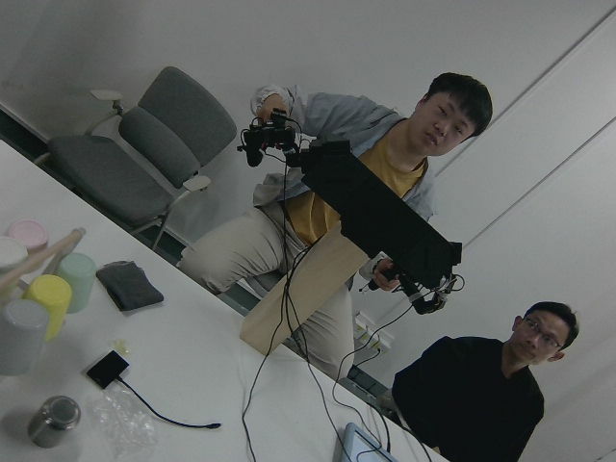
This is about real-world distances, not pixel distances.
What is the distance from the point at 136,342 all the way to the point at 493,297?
2228 millimetres

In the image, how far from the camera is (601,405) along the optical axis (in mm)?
2310

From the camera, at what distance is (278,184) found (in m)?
1.534

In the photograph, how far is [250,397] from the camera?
40.52 inches

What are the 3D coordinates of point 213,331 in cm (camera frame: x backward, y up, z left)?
(-110.7, -24.2, 23.6)

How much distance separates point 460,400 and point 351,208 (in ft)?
3.574

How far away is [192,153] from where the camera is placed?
7.368 ft

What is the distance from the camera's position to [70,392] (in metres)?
0.742

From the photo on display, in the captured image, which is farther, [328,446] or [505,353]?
[505,353]

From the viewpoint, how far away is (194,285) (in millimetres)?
1198

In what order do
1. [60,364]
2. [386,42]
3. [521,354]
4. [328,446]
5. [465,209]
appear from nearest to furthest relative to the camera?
[60,364]
[328,446]
[521,354]
[386,42]
[465,209]

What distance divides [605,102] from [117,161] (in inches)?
93.64

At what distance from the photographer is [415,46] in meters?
2.145

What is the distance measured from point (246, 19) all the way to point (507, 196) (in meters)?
1.606

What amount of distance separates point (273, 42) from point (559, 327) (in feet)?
5.789

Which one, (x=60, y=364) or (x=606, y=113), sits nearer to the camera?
(x=60, y=364)

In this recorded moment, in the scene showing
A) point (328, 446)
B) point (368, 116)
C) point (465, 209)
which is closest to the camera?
point (328, 446)

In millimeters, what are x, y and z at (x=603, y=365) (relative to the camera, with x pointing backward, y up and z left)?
(-2363, -698, -1562)

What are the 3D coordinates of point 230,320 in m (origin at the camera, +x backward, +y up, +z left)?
(-1.186, -0.231, 0.207)

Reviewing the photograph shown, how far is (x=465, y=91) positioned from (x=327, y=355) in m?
0.853

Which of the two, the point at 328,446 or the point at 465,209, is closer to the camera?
the point at 328,446

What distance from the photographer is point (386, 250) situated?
103.6cm

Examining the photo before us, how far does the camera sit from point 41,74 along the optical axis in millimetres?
2313
